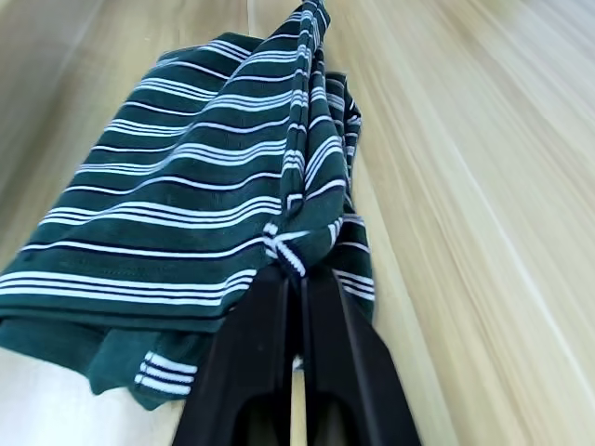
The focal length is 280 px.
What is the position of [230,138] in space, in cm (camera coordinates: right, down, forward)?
(-4.0, -6.1, 17.0)

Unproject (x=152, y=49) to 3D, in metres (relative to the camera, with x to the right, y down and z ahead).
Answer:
(-0.132, -0.174, 0.259)

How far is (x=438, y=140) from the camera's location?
246 millimetres

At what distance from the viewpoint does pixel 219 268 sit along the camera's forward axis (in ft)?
0.430

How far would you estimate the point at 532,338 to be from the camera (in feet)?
0.529

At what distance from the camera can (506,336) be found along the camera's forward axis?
0.525 feet

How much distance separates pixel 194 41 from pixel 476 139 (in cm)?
28.1

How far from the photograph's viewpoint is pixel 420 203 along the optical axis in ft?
0.672

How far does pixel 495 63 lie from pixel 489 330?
34.2 cm

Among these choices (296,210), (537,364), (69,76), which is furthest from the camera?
(69,76)

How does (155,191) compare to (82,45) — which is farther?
(82,45)

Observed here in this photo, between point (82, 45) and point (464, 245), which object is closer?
point (464, 245)

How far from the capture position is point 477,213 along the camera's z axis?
0.680 ft

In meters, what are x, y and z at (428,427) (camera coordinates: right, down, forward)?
(0.062, 0.089, 0.133)

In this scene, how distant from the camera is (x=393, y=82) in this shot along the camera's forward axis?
0.285 m

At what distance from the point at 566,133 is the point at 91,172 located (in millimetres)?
413

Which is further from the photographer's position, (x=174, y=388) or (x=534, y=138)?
(x=534, y=138)

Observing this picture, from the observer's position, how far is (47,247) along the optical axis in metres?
0.126

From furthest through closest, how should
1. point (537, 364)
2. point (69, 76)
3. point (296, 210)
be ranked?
point (69, 76), point (537, 364), point (296, 210)

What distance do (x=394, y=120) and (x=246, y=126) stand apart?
0.479 ft

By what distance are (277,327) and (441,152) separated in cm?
23.4

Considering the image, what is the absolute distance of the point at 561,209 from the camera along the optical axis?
0.727ft

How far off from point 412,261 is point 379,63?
235 mm
